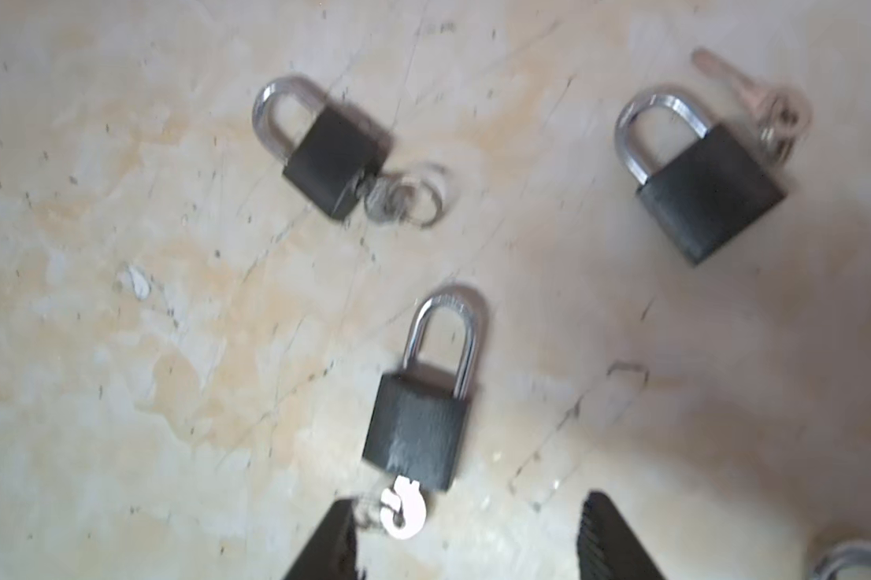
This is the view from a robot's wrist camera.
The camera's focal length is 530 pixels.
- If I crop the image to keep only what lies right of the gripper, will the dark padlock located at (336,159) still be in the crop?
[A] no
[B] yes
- [A] no
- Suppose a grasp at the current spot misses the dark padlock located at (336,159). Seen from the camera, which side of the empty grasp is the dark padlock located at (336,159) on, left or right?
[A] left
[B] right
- [A] left
